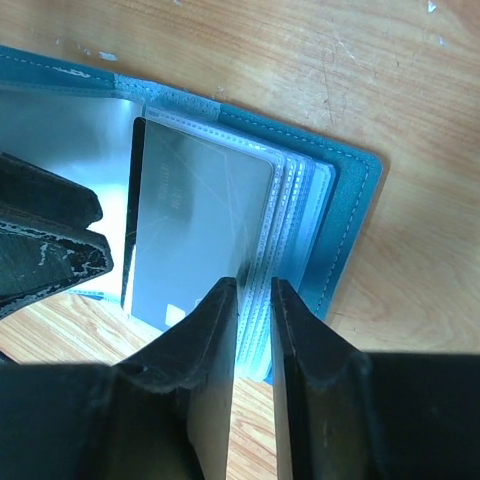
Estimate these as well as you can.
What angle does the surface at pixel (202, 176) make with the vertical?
86°

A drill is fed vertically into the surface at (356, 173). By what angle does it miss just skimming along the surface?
86°

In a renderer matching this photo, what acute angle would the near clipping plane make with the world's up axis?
54°

